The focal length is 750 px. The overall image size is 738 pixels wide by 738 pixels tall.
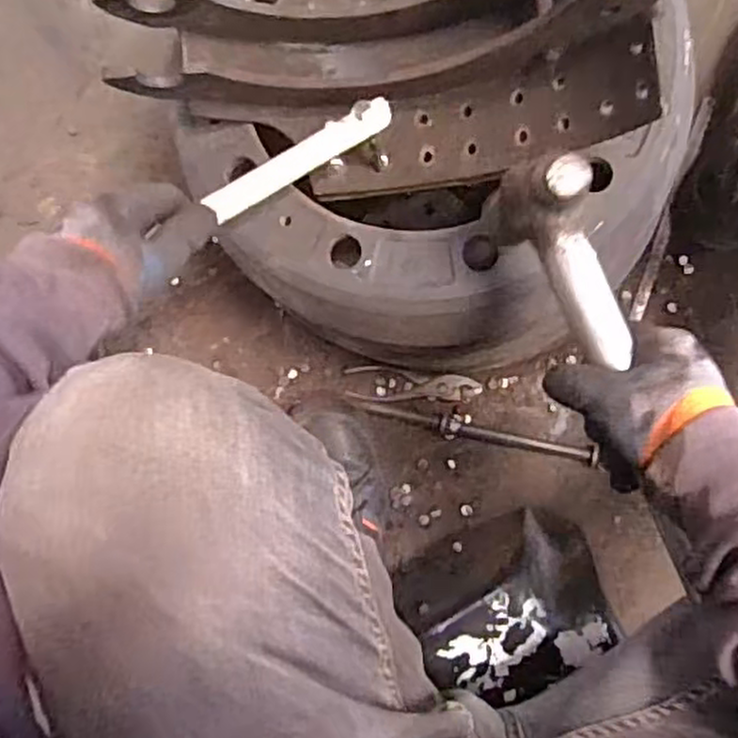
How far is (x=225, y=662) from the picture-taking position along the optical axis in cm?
31.1

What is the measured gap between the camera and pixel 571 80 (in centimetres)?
52.8

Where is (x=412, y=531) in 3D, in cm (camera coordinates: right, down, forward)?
(4.8, 17.3, 80.3)

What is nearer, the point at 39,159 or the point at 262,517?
the point at 262,517

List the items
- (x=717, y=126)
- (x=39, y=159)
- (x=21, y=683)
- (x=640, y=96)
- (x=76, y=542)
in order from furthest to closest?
(x=39, y=159) > (x=717, y=126) > (x=640, y=96) > (x=21, y=683) > (x=76, y=542)

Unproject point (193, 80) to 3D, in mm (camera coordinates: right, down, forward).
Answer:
(-122, -202, 531)

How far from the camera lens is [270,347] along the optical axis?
0.85m

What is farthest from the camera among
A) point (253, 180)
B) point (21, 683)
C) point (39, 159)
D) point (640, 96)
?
point (39, 159)

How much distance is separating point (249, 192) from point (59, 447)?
286 mm

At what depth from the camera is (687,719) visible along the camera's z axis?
43.3 centimetres

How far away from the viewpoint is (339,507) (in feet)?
1.22

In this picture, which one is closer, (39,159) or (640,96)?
(640,96)

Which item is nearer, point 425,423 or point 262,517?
point 262,517

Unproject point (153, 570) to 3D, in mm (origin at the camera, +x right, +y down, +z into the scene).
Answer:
(-79, 74, 290)

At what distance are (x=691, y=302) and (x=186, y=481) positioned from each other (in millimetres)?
635

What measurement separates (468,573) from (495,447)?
13.7 centimetres

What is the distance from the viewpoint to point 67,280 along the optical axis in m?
0.44

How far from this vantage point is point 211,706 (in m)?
0.32

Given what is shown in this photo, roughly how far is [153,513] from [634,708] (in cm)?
32.9

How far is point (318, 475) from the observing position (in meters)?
0.36

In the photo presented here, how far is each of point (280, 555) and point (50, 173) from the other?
0.74 metres

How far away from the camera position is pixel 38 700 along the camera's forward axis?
0.34 metres

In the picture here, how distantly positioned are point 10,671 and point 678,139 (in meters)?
0.54
